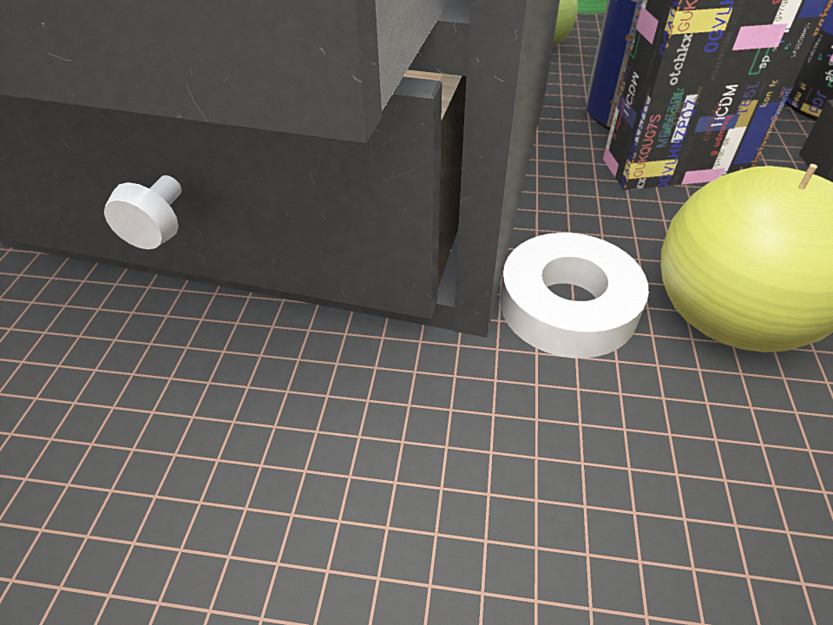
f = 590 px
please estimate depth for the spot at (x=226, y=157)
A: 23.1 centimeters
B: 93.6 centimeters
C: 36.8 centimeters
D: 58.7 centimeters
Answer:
A
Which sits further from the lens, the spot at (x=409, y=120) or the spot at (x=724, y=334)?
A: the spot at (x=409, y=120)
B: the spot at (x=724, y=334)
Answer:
B
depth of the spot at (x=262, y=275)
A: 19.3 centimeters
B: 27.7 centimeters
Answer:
B
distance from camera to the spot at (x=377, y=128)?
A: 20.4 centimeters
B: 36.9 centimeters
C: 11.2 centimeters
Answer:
A
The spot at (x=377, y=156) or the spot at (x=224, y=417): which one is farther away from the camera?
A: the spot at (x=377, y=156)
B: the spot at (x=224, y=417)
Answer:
B
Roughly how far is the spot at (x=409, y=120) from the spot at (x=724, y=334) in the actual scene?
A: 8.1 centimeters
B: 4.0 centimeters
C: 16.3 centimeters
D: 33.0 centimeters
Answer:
C
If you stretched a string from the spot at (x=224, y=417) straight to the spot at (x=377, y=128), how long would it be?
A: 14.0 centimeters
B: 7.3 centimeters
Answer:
A
